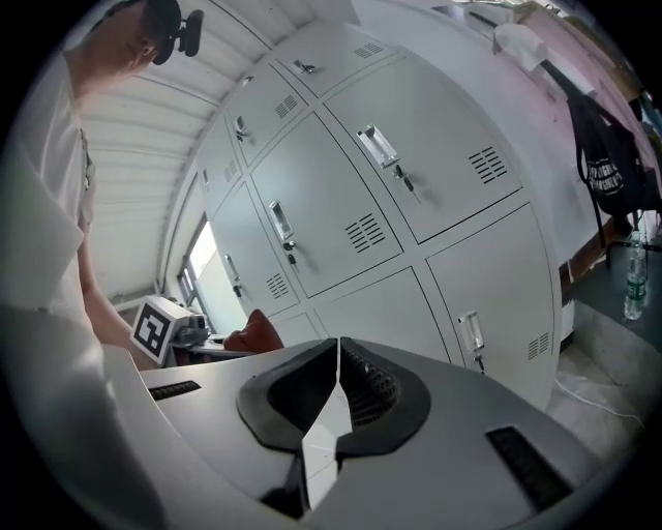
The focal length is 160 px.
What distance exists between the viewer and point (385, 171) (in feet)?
0.886

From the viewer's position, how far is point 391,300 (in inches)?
12.14

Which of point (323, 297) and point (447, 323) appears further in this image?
point (323, 297)

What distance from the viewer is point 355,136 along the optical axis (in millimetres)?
277

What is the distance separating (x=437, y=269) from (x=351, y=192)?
0.747ft

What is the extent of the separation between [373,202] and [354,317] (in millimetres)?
252

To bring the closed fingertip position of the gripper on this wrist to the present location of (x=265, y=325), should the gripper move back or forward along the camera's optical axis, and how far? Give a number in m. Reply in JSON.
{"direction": "forward", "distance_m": 0.084}

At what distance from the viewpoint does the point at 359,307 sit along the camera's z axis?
339mm

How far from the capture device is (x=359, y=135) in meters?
0.273

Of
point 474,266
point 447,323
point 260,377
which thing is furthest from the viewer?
point 447,323

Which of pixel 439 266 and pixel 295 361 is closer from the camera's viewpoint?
pixel 295 361

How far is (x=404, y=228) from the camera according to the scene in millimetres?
276

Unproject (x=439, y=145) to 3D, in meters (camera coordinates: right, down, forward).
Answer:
(0.198, -0.224, 0.220)

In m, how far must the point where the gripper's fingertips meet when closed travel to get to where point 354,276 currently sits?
0.233

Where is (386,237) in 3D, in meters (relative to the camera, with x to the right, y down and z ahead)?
(0.101, -0.052, 0.292)

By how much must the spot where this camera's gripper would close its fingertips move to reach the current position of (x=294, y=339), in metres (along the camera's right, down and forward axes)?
(-0.113, 0.174, 0.334)

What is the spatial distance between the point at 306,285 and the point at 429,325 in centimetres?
29.5

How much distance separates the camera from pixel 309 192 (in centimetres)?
33.9

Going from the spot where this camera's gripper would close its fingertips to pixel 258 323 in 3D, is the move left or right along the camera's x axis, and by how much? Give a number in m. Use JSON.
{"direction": "left", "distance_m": 0.094}

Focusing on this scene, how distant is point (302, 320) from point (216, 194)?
56.5 cm

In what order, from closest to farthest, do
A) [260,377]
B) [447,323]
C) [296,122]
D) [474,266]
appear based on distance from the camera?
[260,377] < [474,266] < [447,323] < [296,122]

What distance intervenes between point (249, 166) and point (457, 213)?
55.5cm

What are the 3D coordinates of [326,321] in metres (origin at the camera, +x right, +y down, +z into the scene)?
(-0.019, 0.144, 0.381)

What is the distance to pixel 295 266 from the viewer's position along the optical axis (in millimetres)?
389

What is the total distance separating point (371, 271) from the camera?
31.5 centimetres

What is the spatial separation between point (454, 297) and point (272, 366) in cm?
32.6

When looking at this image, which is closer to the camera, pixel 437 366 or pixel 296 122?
pixel 437 366
